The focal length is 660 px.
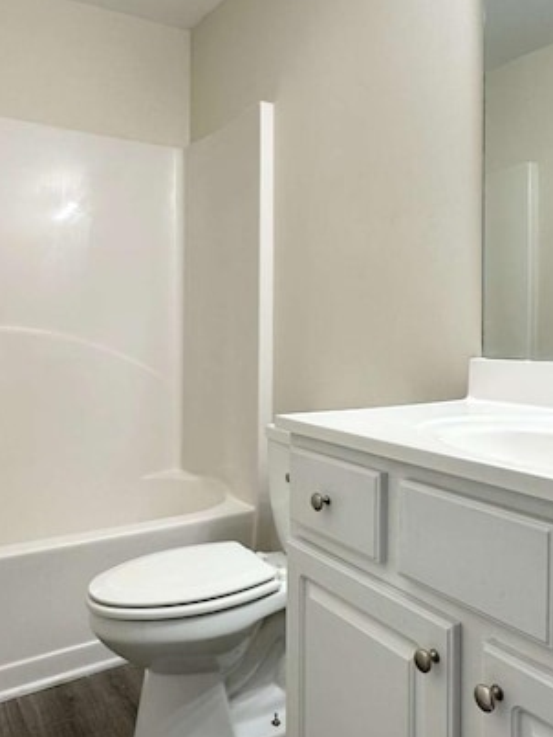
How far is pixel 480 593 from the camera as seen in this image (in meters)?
0.81

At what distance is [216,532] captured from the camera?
228cm

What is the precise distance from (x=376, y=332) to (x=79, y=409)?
4.60ft

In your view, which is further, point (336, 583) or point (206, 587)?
point (206, 587)

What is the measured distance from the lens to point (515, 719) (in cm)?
78

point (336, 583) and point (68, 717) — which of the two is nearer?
point (336, 583)

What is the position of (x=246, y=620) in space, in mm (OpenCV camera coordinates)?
(-62, 566, 1563)

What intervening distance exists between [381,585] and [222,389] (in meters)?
1.61

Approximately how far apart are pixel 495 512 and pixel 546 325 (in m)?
0.67

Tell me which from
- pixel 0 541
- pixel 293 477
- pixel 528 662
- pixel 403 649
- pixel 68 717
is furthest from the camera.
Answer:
pixel 0 541

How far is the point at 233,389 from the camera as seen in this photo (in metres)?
2.46

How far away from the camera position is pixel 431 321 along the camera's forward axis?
5.27ft

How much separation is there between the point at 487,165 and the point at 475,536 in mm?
931

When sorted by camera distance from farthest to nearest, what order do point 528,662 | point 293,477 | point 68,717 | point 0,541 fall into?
point 0,541
point 68,717
point 293,477
point 528,662

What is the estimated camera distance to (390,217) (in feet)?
5.63

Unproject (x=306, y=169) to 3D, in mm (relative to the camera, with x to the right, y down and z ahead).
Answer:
(102, -635, 2060)

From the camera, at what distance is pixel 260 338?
2.27 metres

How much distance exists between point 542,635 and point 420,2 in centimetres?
148

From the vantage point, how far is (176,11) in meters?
2.67

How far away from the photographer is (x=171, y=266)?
113 inches

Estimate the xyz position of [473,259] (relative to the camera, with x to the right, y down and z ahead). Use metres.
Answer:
(0.46, -0.25, 1.49)

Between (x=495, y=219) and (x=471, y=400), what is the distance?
1.33 ft

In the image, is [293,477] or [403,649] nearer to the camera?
[403,649]
